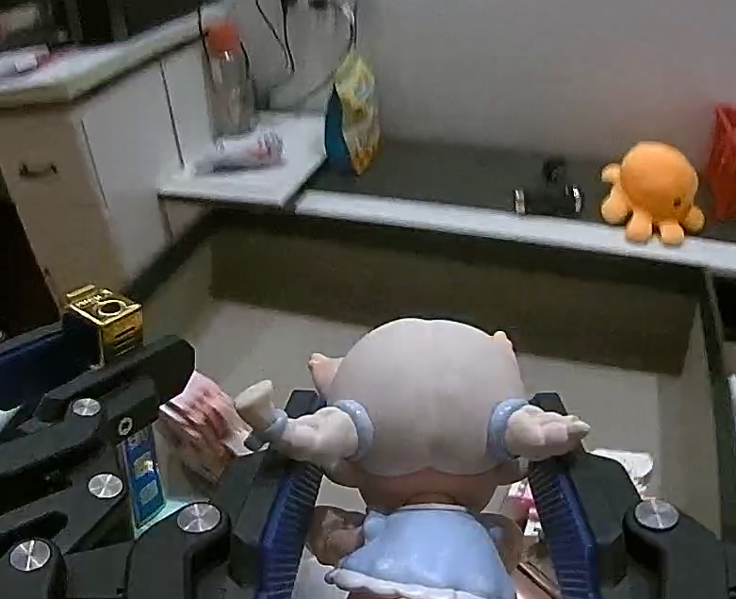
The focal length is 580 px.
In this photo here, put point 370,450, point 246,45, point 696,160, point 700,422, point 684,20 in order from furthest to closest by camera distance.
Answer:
point 246,45 > point 696,160 > point 684,20 > point 700,422 > point 370,450

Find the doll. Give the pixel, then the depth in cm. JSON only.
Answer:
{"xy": [431, 419], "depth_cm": 9.5}

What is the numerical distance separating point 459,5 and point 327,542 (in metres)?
1.169

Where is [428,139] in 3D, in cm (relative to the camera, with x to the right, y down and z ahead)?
(13.3, -36.0, 127.1)

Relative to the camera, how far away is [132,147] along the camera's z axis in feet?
3.361

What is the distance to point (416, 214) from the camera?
100.9cm

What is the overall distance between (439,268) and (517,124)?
0.990m

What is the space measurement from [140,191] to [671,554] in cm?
114.9

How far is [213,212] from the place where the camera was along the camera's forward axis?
12.95 inches

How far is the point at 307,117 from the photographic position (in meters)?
1.303

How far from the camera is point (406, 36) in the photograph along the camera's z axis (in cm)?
113.9

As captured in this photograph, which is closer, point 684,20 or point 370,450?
point 370,450

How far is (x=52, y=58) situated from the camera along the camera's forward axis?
39.68 inches

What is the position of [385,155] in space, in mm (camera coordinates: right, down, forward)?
(36, -306, 1213)

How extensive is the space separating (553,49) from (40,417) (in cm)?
115.4

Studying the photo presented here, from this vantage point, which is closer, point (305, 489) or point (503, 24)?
point (305, 489)

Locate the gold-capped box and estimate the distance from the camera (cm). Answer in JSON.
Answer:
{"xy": [106, 320], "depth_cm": 16.3}

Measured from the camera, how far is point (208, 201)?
1071 mm

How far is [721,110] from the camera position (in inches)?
38.07
